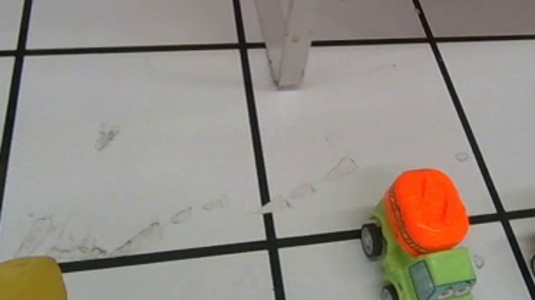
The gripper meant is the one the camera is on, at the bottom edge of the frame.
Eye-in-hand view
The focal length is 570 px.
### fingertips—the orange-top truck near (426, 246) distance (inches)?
Approx. 4.3 in.

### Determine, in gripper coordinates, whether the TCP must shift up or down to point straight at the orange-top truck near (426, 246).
Down.

